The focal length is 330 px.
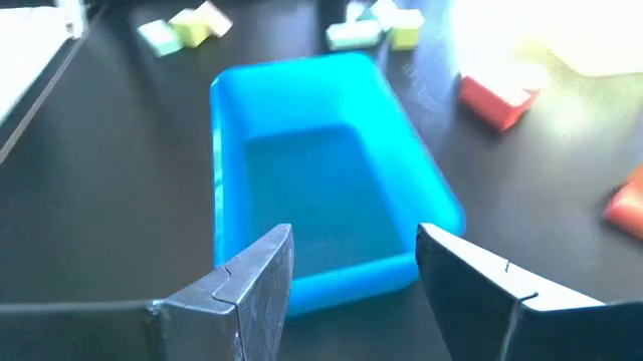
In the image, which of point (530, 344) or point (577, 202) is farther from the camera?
point (577, 202)

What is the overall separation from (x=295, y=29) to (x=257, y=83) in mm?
208

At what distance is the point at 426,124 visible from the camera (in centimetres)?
32.1

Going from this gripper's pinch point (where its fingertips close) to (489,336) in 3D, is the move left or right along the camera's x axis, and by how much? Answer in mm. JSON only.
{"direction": "right", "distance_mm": 23}

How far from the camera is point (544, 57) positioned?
39.7 cm

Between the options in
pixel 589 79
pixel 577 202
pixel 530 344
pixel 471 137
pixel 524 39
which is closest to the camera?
pixel 530 344

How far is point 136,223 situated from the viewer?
251 millimetres

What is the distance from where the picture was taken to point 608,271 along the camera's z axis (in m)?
0.229

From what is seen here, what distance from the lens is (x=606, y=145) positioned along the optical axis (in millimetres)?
305

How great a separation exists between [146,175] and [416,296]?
9.42 inches

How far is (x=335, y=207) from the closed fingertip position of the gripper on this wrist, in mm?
149

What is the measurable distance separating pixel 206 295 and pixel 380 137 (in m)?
0.222

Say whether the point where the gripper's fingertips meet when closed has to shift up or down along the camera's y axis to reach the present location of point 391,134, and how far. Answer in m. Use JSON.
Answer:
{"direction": "up", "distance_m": 0.053}

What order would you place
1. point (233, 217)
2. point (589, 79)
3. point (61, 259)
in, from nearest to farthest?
point (233, 217)
point (61, 259)
point (589, 79)

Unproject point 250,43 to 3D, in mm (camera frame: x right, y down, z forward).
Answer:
(-99, -176, 417)

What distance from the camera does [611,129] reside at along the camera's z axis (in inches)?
12.55

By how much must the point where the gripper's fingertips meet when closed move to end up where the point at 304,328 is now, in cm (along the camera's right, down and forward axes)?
(-2.5, 7.5, 9.6)

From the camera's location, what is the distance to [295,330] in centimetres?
20.4

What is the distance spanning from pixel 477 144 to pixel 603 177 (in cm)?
10.7

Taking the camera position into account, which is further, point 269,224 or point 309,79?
point 309,79

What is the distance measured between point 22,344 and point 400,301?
0.680ft

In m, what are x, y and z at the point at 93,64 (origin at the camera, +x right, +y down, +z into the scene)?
(-0.281, -0.139, 0.388)

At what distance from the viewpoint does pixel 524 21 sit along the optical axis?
455 mm

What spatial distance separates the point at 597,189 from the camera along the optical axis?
0.273 meters

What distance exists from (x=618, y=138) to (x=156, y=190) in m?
0.427

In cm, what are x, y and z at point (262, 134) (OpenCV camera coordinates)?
(-6.1, -4.3, 30.7)

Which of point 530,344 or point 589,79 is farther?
point 589,79
